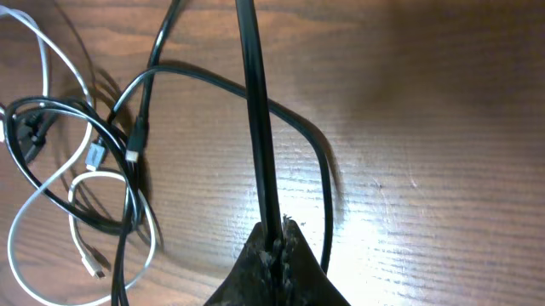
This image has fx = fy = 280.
Between the spot at pixel (180,103) and the spot at pixel (436,186), the more distant from the lens is the spot at pixel (180,103).
The depth of the spot at pixel (71,230) is 238 mm.
Behind the spot at pixel (292,41), at a greater camera distance, sits the spot at pixel (33,142), by 73 mm.
